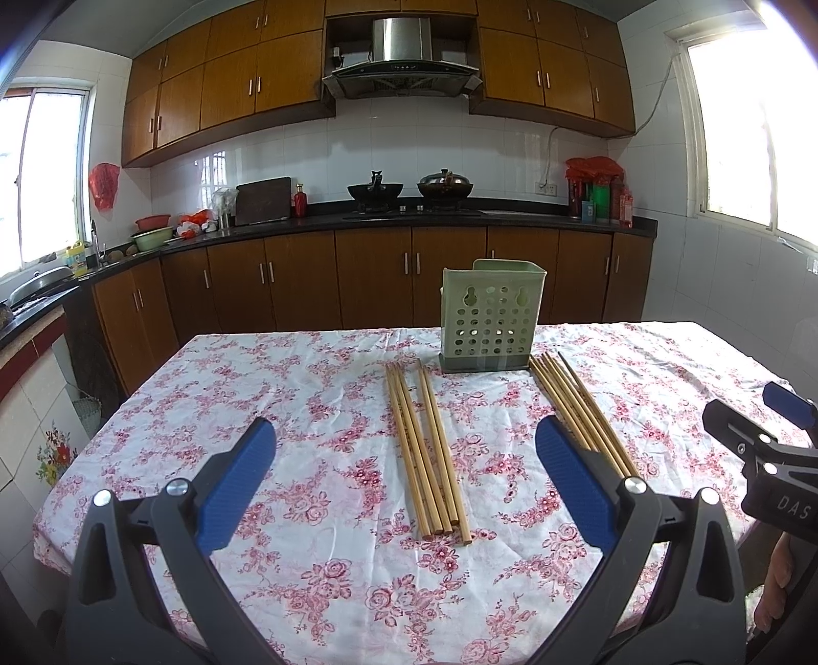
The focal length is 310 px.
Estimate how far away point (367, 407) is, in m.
0.349
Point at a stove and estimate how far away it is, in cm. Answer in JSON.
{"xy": [411, 212], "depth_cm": 152.1}
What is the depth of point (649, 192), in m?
1.413
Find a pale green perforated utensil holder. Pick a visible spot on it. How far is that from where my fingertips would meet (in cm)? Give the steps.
Where the fingertips would meet: pixel (406, 415), depth ≈ 13.1 cm
Pale green perforated utensil holder: pixel (489, 317), depth ≈ 38.4 cm
Ahead = object depth - fingertip depth = 38.4 - 13.1 = 25.3 cm
Right of the fingertips ≈ 10.2 cm
Down from the fingertips ≈ -5.5 cm
Distance = √(ahead² + right² + down²) = √(25.3² + 10.2² + (-5.5)²) = 27.8 cm
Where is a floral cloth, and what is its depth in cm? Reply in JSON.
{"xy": [307, 409], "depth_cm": 34.1}
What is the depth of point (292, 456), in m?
0.274
